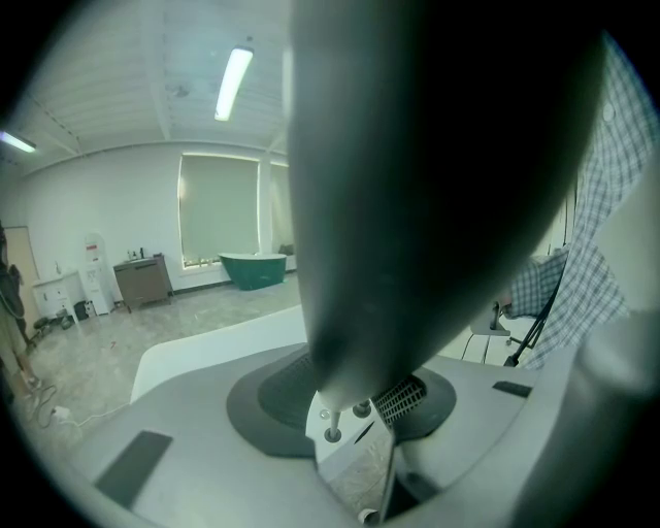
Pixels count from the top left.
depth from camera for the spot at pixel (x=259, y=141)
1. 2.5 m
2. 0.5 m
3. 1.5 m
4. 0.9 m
1

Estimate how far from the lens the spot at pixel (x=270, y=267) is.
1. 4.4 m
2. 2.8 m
2

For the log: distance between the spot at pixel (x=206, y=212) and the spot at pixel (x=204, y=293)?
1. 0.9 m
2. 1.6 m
2

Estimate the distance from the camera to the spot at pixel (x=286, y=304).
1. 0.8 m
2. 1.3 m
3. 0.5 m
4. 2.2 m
4

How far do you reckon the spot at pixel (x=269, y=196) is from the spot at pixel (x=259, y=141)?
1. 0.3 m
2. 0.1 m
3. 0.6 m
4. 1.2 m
4

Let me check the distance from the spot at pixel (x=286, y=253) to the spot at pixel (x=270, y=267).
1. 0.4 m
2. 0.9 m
2

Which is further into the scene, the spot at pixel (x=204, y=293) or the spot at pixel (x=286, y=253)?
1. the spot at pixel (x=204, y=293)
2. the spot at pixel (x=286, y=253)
2

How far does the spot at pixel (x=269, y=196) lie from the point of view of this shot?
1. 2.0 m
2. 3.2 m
2

